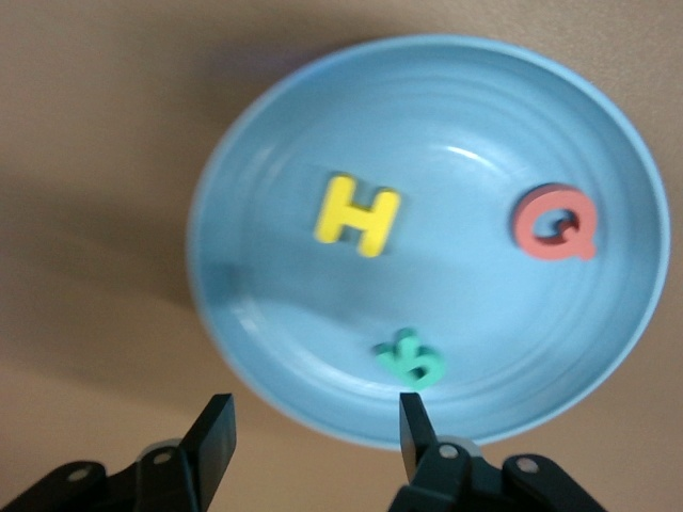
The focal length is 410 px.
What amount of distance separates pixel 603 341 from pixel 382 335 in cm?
10.2

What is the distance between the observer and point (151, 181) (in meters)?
0.193

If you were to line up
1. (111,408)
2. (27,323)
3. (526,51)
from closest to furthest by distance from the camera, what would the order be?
(526,51) → (27,323) → (111,408)

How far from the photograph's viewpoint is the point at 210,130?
17.9 centimetres

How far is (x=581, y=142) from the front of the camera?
0.513 ft

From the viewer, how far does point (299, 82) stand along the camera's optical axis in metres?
0.144

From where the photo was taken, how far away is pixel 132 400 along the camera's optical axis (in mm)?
262

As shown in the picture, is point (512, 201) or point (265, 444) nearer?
point (512, 201)

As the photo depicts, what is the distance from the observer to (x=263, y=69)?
0.166 m

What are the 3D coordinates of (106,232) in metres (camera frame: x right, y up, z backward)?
(-0.120, 0.013, -0.208)

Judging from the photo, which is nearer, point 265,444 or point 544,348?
point 544,348

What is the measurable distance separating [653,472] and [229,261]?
27.2cm

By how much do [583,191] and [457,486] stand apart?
5.09 inches

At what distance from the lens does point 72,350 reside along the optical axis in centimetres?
24.7

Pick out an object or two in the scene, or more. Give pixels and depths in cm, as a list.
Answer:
- blue plate (458, 106): 16.0 cm

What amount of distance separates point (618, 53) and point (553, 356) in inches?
5.25

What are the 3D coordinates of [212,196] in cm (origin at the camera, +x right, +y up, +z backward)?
(-5.4, 2.5, -17.0)

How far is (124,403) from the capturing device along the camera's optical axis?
0.866 ft
